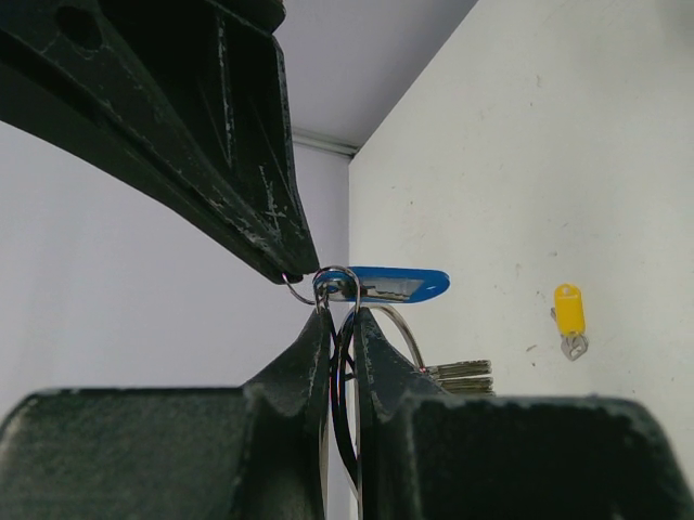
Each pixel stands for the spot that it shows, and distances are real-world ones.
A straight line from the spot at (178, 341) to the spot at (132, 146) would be 717 millimeters long.
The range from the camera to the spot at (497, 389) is 468 millimeters.
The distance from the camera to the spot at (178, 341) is 760 millimeters.
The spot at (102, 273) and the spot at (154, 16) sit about 740 millimeters from each other.
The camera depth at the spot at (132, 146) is 109 millimeters.
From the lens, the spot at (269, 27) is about 140 millimeters away.
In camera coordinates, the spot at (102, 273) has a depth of 745 millimeters.
